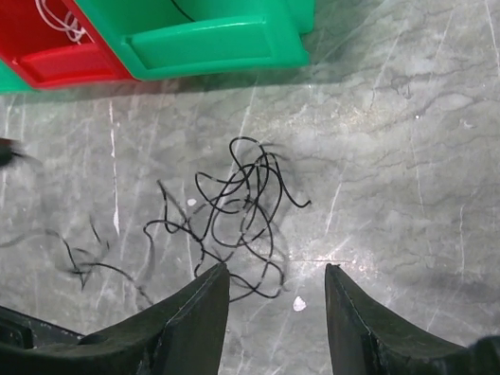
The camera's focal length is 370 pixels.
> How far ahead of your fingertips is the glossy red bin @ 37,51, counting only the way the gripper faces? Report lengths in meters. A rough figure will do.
Approx. 0.20 meters
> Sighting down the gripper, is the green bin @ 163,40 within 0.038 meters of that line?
No
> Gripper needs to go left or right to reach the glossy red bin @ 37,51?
Left
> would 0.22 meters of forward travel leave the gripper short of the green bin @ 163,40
No
